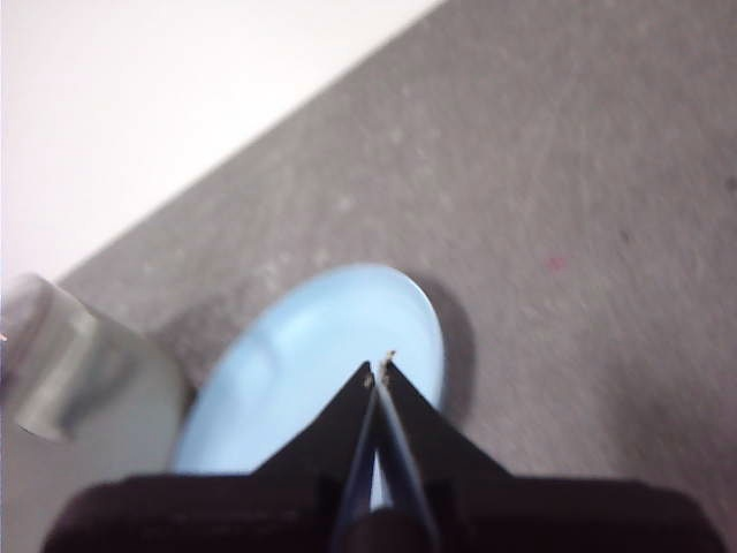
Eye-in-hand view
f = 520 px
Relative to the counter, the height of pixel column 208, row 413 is 0.8 inches.
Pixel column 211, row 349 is 0.0 inches above the counter.
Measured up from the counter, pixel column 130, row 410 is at 2.7 inches.
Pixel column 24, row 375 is 5.1 inches above the counter.
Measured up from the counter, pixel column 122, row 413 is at 2.9 inches.
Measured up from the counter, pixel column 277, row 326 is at 0.7 inches.
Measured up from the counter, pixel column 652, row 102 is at 0.0 inches.
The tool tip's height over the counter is 4.8 inches.
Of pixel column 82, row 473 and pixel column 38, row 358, pixel column 38, row 358 is higher.
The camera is 8.4 inches above the counter.
